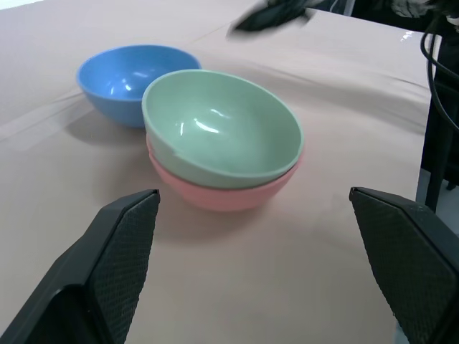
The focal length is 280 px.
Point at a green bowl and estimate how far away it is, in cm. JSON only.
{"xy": [222, 132], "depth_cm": 29.8}
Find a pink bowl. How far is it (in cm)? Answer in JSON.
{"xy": [217, 200], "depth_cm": 20.8}
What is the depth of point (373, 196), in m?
0.088
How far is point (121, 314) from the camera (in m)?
0.068
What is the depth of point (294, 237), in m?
0.228
